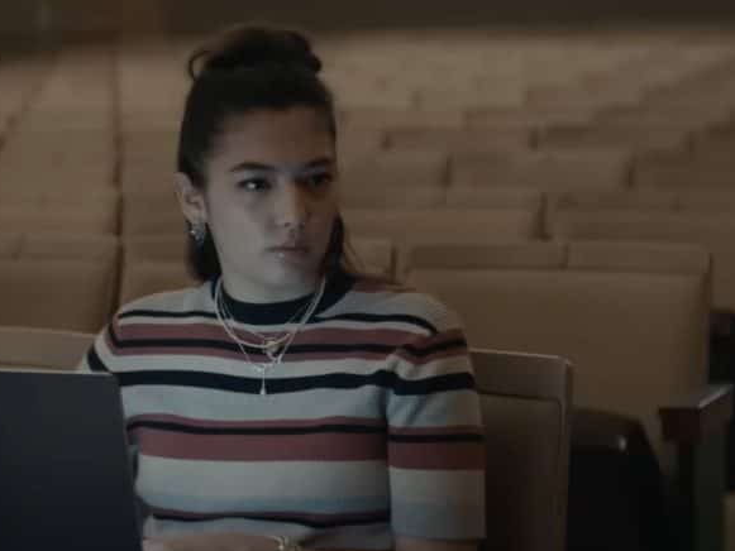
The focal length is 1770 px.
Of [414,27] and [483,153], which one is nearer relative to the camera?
[483,153]

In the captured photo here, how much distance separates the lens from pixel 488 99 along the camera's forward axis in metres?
9.86

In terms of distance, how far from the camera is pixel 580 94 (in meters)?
9.36

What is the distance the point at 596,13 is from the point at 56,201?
15090mm

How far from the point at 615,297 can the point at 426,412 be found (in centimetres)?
130

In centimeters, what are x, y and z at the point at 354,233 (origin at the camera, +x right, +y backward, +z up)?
(-3, -398, 10)

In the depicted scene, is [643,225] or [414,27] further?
[414,27]

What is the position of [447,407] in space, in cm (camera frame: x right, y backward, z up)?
(8, -175, -13)

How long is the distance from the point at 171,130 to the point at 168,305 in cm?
462

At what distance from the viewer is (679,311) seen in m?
2.95

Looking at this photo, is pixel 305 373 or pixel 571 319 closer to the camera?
pixel 305 373

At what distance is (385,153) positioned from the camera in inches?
221

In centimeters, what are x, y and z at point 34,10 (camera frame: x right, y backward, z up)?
(-277, -1475, 220)

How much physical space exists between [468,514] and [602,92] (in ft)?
25.8

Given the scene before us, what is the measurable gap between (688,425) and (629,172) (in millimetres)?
2533

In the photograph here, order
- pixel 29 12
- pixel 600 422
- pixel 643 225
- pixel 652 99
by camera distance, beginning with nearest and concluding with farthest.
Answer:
pixel 600 422 → pixel 643 225 → pixel 652 99 → pixel 29 12

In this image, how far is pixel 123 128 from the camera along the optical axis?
24.1 ft

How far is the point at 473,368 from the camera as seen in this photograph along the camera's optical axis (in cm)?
202

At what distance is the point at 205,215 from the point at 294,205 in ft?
0.52

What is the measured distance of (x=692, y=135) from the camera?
6.02 metres

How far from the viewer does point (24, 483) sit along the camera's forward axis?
1.56 metres

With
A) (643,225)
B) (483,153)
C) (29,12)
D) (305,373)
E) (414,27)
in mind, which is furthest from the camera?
(414,27)

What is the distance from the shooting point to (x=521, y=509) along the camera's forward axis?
193 cm
